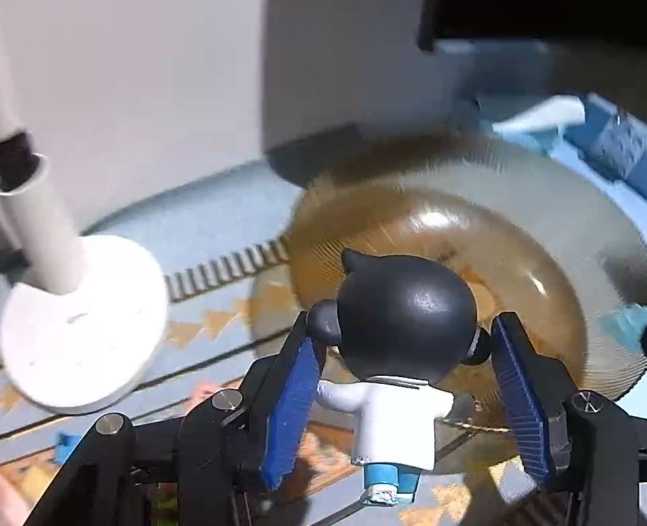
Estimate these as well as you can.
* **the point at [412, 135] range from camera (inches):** 13.2
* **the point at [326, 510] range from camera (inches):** 8.3
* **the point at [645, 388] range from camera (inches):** 9.6
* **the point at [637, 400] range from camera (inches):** 9.4
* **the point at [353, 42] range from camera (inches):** 13.5
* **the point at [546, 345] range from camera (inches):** 11.0
